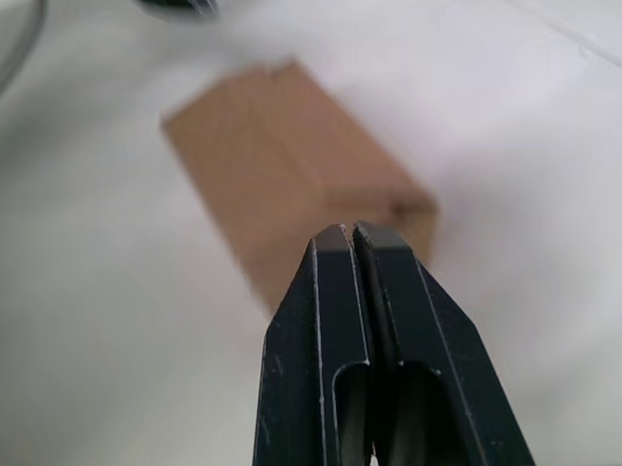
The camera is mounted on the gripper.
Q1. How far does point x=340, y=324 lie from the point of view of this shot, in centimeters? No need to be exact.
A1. 6

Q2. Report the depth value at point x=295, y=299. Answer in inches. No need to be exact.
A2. 3

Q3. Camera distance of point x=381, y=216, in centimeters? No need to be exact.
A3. 14

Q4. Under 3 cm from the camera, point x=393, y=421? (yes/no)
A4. No

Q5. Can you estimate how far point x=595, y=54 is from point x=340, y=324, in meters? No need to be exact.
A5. 0.25

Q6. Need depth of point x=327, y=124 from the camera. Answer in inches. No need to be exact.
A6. 7

